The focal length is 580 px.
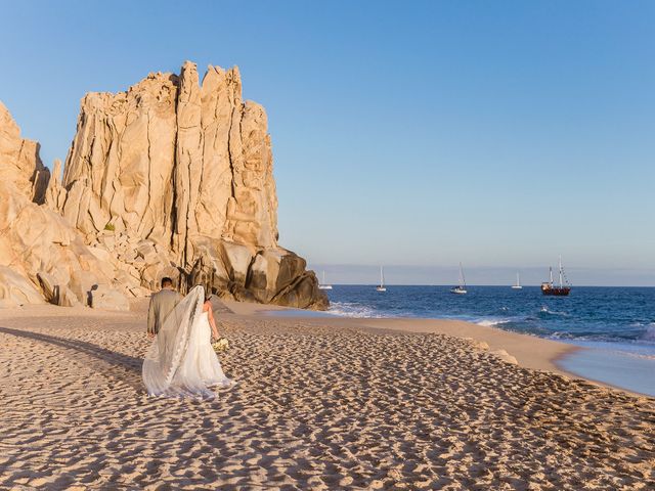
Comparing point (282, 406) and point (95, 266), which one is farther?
point (95, 266)

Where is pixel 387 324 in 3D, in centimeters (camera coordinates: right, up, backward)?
(338, -448, -3259)

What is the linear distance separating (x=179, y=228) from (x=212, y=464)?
58402 millimetres

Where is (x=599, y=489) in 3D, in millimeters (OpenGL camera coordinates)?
(3037, -2729, -6449)

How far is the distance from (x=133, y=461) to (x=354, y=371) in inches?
322

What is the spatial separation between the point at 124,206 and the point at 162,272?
11592 mm

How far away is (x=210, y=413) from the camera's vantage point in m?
9.73

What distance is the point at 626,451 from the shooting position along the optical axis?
799cm

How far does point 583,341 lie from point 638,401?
24765 mm

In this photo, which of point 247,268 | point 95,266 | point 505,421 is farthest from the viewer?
point 247,268

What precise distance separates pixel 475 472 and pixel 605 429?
3.62 metres

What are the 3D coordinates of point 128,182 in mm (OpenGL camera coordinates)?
(-22319, 7057, -64688)

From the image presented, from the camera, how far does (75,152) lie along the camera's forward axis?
66250mm

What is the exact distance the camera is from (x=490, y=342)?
25703mm

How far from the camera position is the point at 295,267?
6288cm

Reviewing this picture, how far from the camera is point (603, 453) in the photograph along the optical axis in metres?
7.89

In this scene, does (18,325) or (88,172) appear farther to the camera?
(88,172)

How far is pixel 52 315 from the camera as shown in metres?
30.5

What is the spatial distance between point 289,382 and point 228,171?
58236 millimetres

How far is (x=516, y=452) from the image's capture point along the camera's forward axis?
780cm

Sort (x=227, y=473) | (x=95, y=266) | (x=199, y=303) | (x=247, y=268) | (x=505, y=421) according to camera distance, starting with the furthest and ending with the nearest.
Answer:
1. (x=247, y=268)
2. (x=95, y=266)
3. (x=199, y=303)
4. (x=505, y=421)
5. (x=227, y=473)

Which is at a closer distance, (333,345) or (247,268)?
(333,345)

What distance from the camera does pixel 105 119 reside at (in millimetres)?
65500
